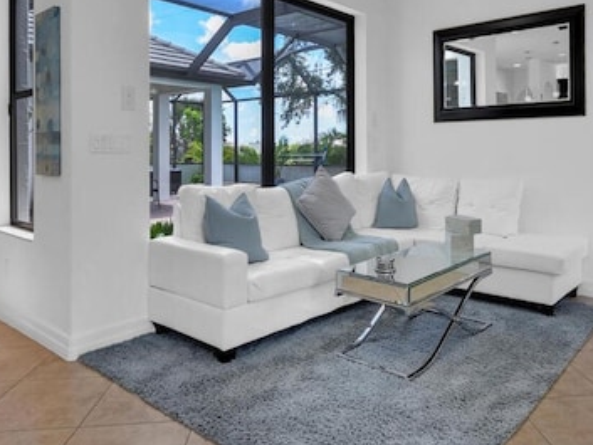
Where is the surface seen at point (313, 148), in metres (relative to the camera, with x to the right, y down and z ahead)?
(0.17, -0.69, 4.61)

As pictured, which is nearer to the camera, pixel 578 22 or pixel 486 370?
pixel 486 370

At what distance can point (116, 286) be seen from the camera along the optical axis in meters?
3.10

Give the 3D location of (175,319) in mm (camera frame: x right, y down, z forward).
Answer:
(-651, 517, 3038)

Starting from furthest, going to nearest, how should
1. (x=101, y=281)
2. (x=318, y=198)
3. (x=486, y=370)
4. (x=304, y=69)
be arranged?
(x=304, y=69)
(x=318, y=198)
(x=101, y=281)
(x=486, y=370)

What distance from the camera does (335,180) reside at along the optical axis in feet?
13.1

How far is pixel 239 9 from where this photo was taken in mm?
3985

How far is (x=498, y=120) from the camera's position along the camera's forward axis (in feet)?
13.5

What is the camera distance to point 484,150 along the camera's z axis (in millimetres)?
4234

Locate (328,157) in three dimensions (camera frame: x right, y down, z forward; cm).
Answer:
(31, -62, 472)

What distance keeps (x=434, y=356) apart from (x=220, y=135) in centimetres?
250

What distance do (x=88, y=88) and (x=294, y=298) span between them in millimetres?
1633

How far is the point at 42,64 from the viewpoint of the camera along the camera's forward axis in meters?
3.02

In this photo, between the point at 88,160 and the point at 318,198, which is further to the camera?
the point at 318,198

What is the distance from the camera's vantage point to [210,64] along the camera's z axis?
13.5 ft

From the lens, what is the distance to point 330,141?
15.5 ft

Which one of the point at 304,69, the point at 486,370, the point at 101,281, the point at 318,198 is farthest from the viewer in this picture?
the point at 304,69

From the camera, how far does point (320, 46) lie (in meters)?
4.56

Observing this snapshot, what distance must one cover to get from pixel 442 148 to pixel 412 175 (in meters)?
0.39

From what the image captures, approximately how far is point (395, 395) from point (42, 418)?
4.85 ft

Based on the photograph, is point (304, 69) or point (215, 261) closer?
point (215, 261)

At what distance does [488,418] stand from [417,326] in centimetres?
106

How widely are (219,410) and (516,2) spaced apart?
3.72 meters
